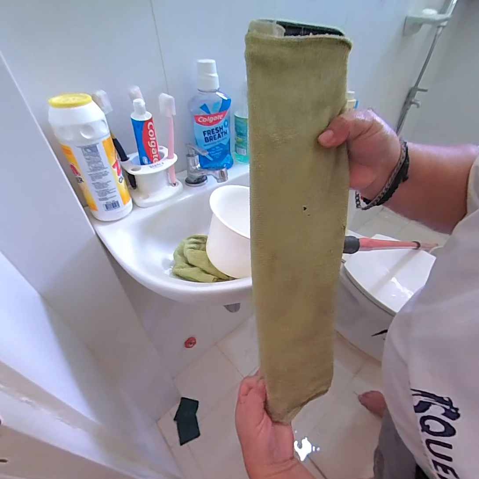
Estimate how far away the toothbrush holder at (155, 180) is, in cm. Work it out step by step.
Opposite edges: (125, 172), (177, 155)
True size ≈ 11.1 cm
Apparent size = √((177 − 125)² + (172 − 155)²) = 55 px
Focal length ≈ 250 px
Distance from the camera = focal length × true size / apparent size = 250 × 11.1 / 55 = 50.5 cm
